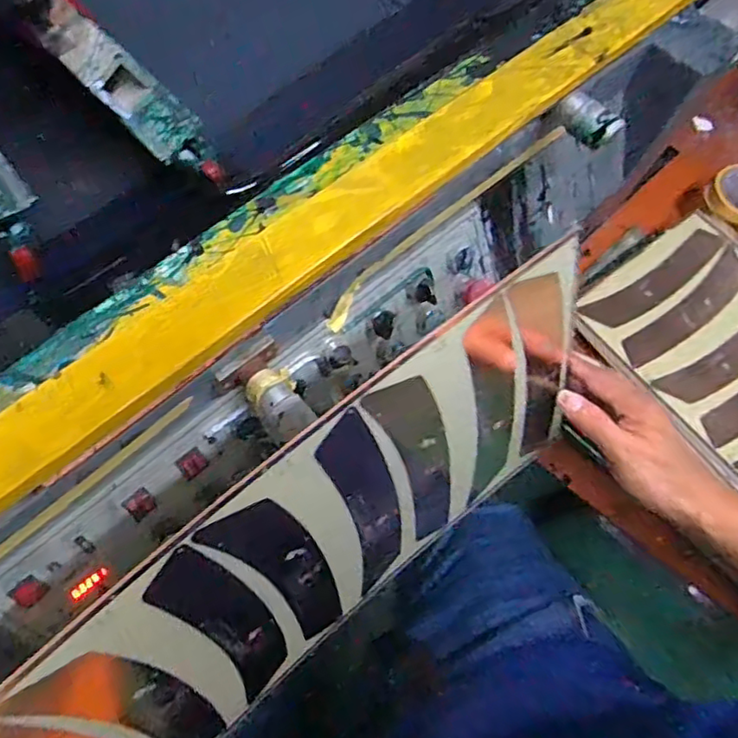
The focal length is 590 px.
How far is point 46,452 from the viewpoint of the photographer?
302 mm

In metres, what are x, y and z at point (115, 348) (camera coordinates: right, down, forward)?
(-0.145, -0.012, 0.317)

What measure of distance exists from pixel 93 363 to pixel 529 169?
21.23 inches

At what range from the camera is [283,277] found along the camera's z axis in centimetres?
35.0

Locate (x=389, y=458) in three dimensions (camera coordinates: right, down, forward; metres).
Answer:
(0.011, 0.061, 0.422)

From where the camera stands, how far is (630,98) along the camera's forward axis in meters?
0.710

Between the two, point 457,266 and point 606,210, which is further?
point 606,210

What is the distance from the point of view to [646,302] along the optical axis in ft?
2.665

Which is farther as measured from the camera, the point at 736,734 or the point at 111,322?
the point at 736,734

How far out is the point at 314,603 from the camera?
551mm

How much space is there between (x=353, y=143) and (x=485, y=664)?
484 millimetres

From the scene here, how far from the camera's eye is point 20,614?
1.639 feet

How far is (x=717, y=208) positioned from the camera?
0.889 metres

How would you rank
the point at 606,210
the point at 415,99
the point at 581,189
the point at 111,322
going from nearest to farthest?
the point at 111,322
the point at 415,99
the point at 581,189
the point at 606,210

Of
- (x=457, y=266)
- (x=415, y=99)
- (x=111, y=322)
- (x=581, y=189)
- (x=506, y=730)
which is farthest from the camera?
(x=581, y=189)

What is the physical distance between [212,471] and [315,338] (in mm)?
164

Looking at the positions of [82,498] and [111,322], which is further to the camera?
[82,498]

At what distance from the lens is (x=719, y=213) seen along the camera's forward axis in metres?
0.892

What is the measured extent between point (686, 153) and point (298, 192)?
0.798 metres

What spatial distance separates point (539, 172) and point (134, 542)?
1.915ft

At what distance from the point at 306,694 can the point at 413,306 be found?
410 mm

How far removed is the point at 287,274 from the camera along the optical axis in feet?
1.151

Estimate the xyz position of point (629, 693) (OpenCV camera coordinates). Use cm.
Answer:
(20.8, 26.5, 53.8)
